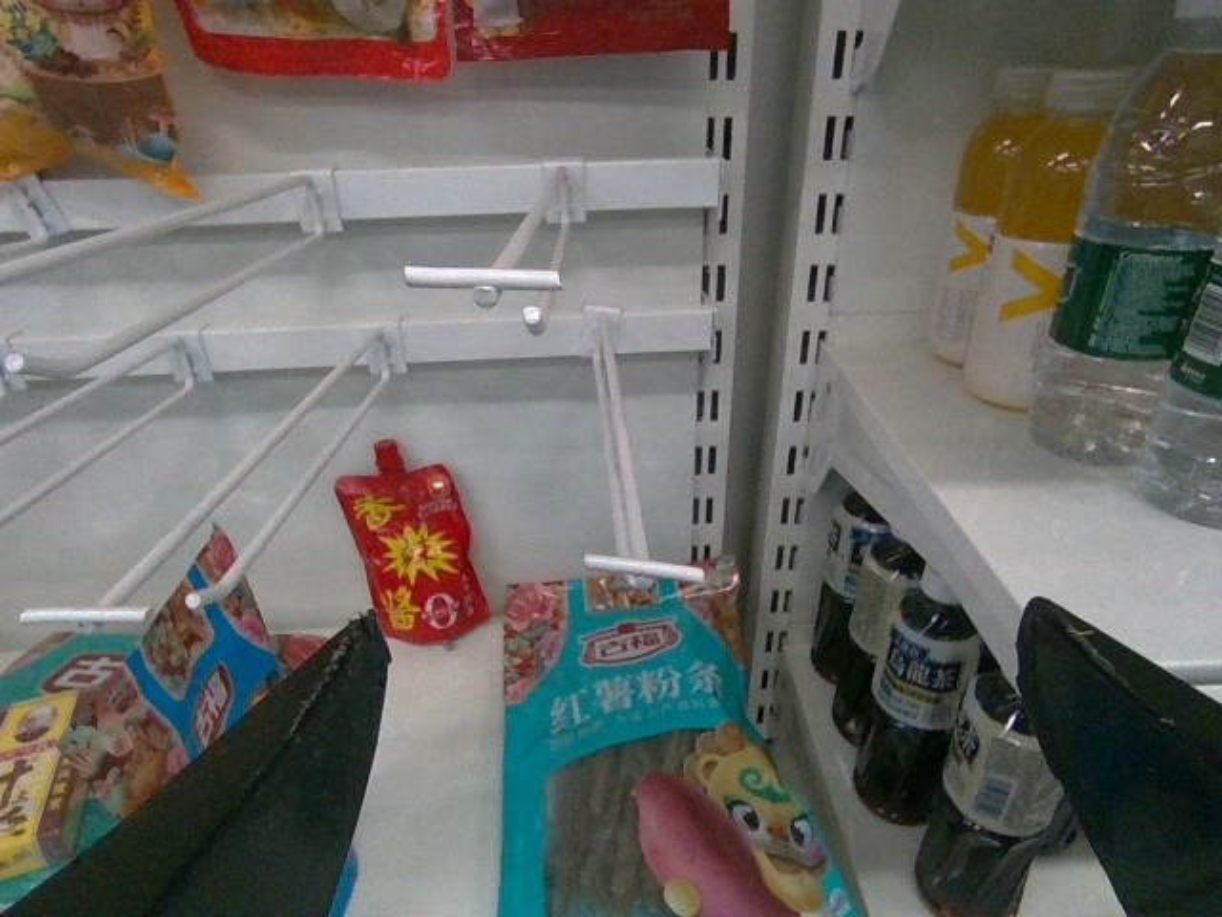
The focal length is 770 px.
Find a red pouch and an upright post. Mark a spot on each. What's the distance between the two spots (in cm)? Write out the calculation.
Red pouch: at (411, 553), depth ≈ 60.9 cm
Upright post: at (799, 383), depth ≈ 59.3 cm
Difference in the image plane ≈ 33.0 cm
Depth difference = 60.9 − 59.3 = 1.6 cm
Straight-line distance = √(difference in the image plane² + depth difference²) = √(33.0² + 1.6²) = 33.0 cm
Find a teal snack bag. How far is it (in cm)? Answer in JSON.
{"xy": [659, 765], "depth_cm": 47.4}
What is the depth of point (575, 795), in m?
0.476
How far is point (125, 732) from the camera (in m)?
0.318
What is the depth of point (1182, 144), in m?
0.332
